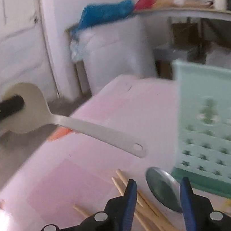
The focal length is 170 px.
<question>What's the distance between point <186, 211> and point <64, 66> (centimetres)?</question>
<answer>Approximately 162.5 cm.</answer>
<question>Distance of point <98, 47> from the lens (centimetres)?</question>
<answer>Approximately 96.9 cm.</answer>
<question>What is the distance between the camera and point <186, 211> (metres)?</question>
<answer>Approximately 0.078 m.</answer>
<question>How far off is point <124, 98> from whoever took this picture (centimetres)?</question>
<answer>Approximately 41.0 cm.</answer>
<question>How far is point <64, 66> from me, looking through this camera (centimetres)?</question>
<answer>Approximately 153.1 cm.</answer>
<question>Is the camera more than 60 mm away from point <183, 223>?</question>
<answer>Yes.</answer>
